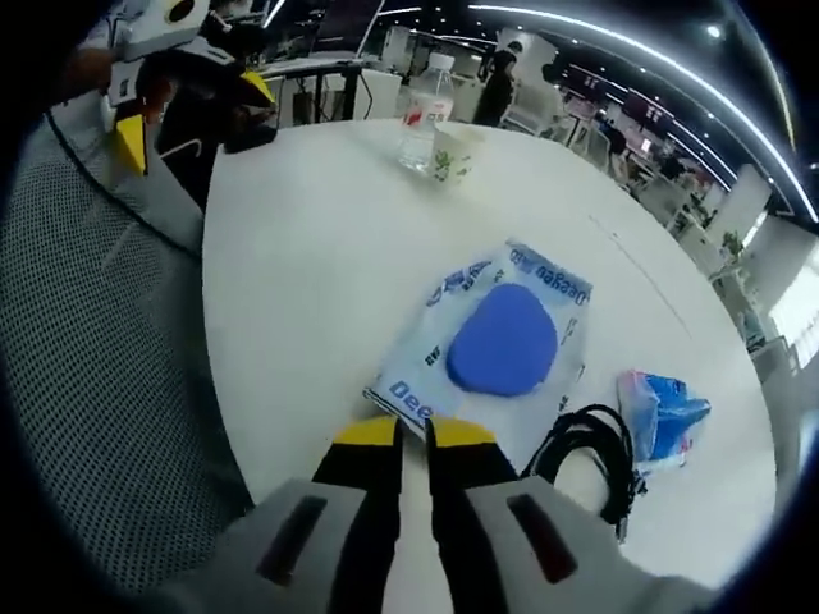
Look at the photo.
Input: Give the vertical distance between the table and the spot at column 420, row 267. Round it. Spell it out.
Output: zero centimetres
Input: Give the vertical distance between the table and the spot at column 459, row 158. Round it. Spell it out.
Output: five centimetres
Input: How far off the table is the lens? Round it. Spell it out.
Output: sixteen centimetres
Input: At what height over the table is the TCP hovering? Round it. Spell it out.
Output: three centimetres
